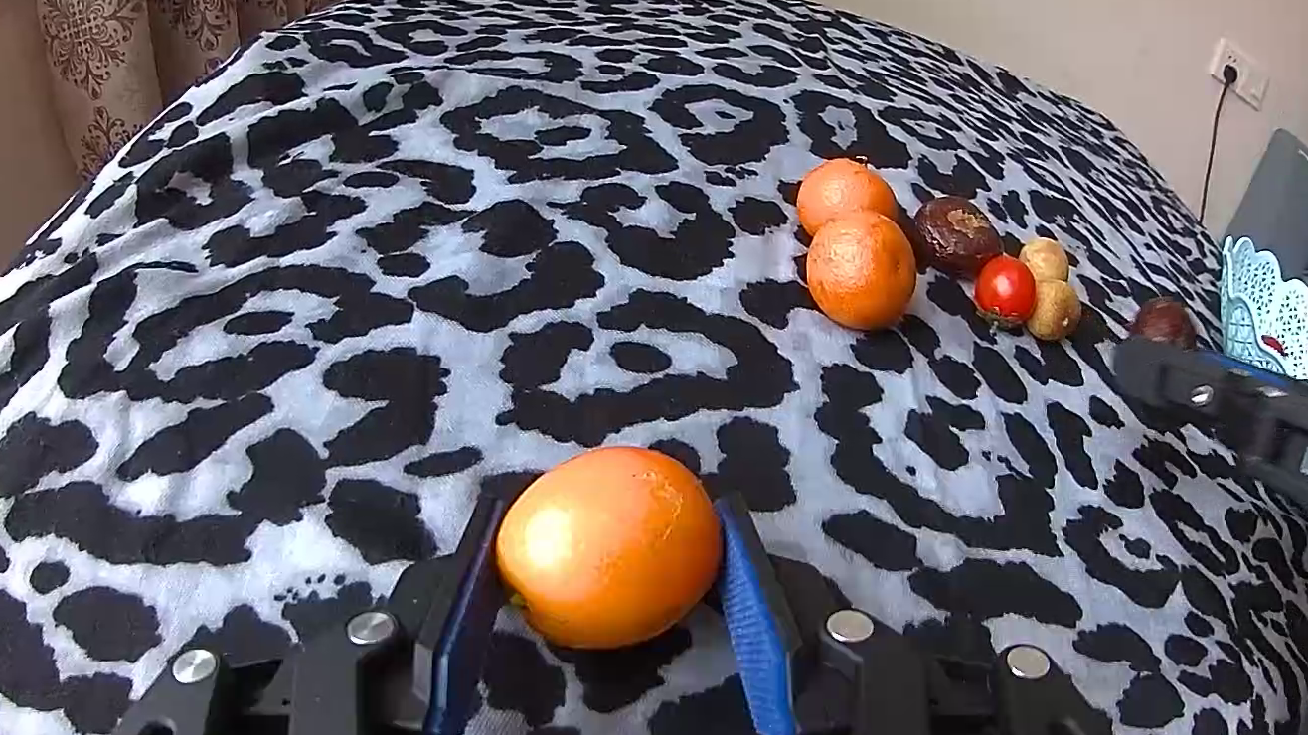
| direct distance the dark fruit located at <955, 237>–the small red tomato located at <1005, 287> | 3.0 cm |
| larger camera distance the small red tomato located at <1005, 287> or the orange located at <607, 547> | the small red tomato |
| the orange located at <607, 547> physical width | 3.7 cm |
